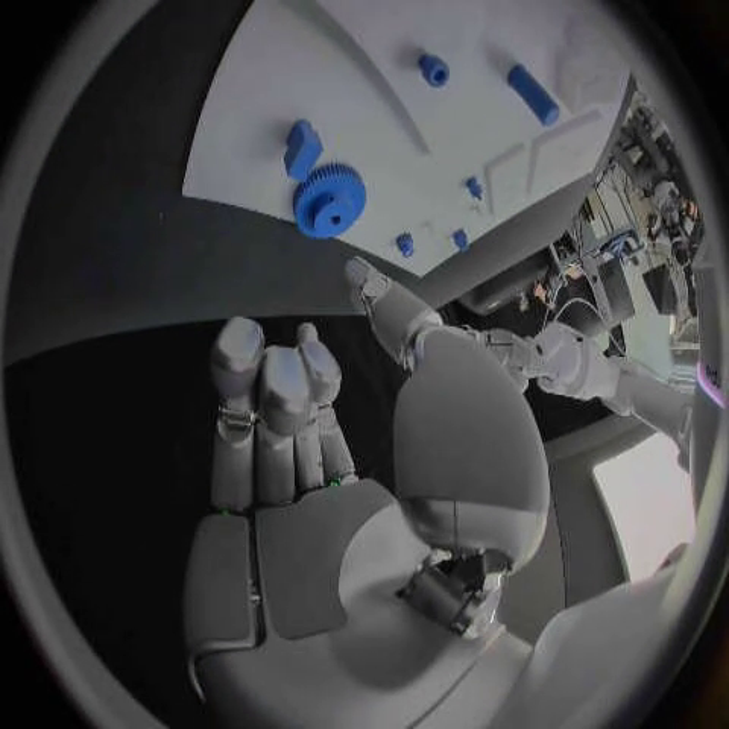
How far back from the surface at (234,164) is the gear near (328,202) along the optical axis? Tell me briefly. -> Around 0.039 metres, I think.
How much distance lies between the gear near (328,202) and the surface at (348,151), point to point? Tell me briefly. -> Close to 0.034 metres.
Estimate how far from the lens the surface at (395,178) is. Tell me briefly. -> About 0.150 metres.
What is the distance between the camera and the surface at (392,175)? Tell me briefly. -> 0.146 metres, roughly.
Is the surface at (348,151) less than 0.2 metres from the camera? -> yes
